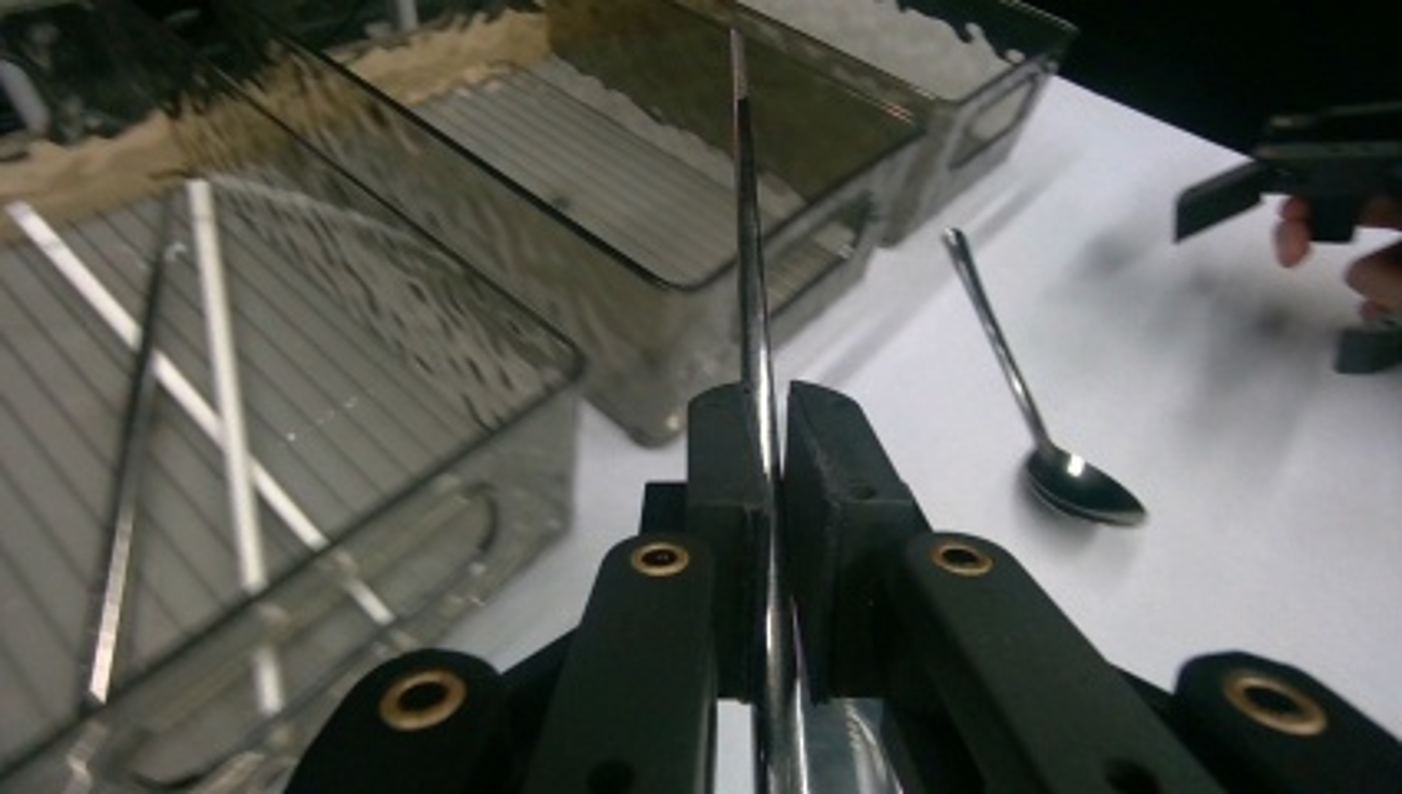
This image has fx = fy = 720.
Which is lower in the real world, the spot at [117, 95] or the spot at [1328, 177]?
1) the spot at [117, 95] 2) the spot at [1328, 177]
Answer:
1) the spot at [117, 95]
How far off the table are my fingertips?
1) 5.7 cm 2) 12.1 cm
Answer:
2) 12.1 cm
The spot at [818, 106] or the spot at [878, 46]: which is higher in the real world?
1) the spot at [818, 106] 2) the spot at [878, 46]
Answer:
1) the spot at [818, 106]
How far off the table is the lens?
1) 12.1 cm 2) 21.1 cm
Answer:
2) 21.1 cm
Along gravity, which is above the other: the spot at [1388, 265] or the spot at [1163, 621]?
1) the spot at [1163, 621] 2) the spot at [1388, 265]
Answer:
2) the spot at [1388, 265]
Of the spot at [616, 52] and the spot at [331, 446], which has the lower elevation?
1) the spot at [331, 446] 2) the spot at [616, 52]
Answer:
1) the spot at [331, 446]
